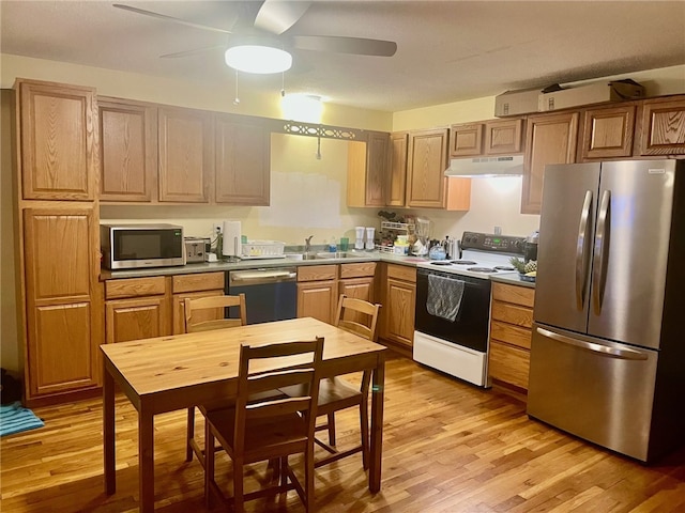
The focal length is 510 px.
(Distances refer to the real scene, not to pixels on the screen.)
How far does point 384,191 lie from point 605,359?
288 centimetres

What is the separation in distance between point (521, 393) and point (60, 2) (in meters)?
3.74

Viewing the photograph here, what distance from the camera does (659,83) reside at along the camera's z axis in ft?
11.3

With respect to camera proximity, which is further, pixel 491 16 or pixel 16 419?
pixel 16 419

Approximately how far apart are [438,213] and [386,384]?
1.92 metres

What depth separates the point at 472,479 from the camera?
2725 mm

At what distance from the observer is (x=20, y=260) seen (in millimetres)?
3260

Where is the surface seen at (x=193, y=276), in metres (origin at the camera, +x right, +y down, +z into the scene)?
(-1.12, 0.15, 3.85)

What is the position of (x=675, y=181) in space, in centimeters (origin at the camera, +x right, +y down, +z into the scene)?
(178, -40, 273)

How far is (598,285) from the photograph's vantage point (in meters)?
3.00

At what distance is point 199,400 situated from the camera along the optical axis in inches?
79.3

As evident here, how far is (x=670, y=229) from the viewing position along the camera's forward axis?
9.00 feet

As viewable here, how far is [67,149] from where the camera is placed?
332cm

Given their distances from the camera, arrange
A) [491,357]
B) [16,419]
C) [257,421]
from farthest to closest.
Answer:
[491,357], [16,419], [257,421]

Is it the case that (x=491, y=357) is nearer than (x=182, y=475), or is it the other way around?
(x=182, y=475)

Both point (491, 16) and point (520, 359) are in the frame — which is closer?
point (491, 16)

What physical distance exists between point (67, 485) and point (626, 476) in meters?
2.94

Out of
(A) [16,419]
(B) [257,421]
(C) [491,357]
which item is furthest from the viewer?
(C) [491,357]

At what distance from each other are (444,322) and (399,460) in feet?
4.94

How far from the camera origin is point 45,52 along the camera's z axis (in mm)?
3480

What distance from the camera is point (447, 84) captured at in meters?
4.09

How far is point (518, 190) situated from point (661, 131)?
1323mm

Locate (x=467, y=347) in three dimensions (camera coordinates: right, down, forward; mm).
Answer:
(982, 721, 4023)
